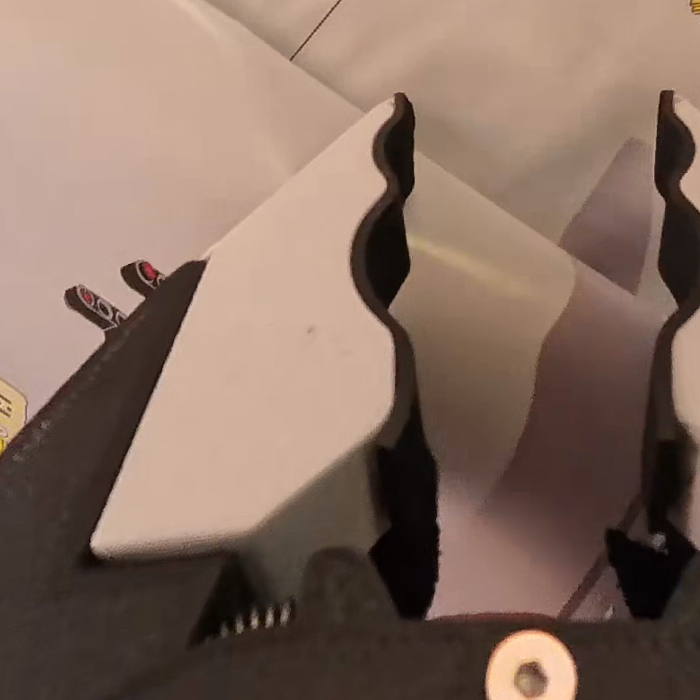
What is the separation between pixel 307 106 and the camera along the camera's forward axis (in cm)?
14.0

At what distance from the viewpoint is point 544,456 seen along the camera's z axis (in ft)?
0.450

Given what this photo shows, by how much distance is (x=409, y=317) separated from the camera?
0.439 feet

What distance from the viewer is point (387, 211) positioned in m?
0.102

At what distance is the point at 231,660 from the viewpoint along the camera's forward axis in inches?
2.37

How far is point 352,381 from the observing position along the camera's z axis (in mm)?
81

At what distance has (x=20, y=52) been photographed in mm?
146

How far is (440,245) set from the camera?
0.132 m
